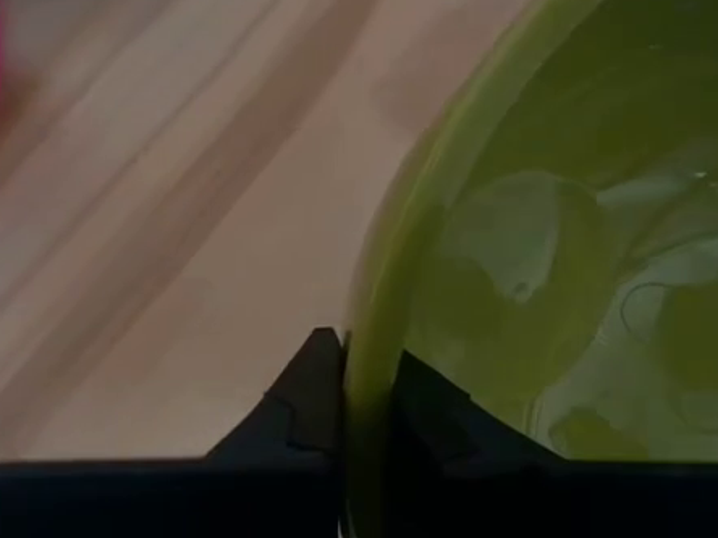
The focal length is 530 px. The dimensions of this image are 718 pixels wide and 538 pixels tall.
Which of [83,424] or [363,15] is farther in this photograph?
[363,15]

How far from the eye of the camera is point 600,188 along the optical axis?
14.0cm

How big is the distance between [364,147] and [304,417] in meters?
0.236

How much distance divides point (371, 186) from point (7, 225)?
17.9 cm

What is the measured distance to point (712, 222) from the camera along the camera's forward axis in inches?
5.93

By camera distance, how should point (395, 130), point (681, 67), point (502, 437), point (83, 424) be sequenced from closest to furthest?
1. point (502, 437)
2. point (681, 67)
3. point (83, 424)
4. point (395, 130)

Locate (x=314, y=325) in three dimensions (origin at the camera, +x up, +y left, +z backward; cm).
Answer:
(-2.9, 2.3, -26.8)

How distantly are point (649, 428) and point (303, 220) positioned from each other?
6.98 inches

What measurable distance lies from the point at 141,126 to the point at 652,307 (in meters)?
0.228

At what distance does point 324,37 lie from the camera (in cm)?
28.7

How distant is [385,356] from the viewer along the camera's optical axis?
81 mm

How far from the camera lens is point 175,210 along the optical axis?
0.251 metres

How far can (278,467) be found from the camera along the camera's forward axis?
0.114 ft

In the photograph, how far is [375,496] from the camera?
8.2cm

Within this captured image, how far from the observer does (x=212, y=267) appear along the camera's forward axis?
25.4 centimetres

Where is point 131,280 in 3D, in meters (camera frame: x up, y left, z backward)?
(-0.005, 0.109, -0.241)

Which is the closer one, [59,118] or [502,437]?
[502,437]

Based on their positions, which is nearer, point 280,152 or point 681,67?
point 681,67

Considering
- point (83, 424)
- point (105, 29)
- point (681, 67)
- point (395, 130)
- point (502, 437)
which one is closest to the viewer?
point (502, 437)

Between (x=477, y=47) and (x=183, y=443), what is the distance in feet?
0.903

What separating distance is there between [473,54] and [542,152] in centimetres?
21.5

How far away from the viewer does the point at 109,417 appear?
0.232 m

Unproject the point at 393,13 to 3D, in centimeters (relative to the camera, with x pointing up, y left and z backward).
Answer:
(14.7, -1.9, -30.3)
